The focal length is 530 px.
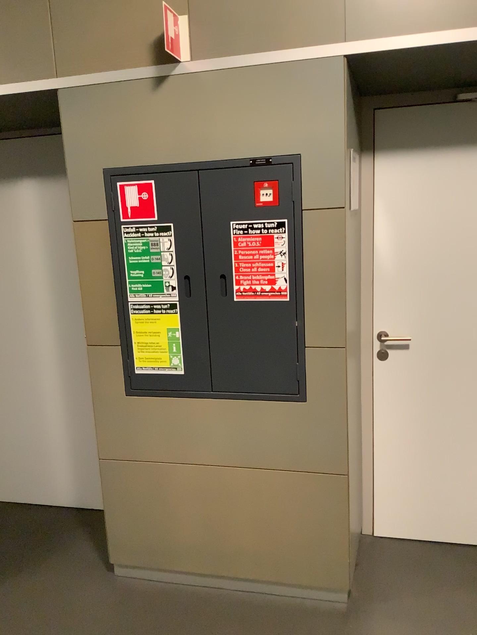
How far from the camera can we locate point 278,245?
192cm

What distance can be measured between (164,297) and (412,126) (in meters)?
1.24

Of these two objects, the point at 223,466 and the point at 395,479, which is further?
the point at 395,479

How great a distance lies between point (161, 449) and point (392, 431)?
1.07 meters

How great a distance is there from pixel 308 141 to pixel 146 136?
0.59m

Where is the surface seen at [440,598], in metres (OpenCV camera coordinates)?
(0.82, 1.17, 2.14)

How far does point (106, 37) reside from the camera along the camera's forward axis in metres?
1.91

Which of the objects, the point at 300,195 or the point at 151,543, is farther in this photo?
the point at 151,543

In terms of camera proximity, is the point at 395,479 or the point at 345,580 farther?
the point at 395,479

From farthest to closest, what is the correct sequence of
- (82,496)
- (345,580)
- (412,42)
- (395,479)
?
(82,496)
(395,479)
(345,580)
(412,42)

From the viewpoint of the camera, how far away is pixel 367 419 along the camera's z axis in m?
2.49

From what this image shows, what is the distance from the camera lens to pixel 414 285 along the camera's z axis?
2.31m

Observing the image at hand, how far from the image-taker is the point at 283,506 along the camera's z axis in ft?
6.96

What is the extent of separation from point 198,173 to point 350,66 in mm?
657

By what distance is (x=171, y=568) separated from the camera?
231 cm

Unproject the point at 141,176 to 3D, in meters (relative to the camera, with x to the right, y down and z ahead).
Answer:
(-0.36, -0.50, 1.98)

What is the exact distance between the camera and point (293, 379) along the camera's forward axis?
2010mm

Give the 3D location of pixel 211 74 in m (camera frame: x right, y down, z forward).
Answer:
(-0.09, -0.83, 1.85)

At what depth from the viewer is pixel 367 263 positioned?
7.70 feet

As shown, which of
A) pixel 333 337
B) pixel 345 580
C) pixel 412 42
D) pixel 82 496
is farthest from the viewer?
pixel 82 496

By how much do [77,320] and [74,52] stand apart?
51.4 inches

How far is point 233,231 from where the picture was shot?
194cm

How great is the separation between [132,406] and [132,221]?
0.76 metres
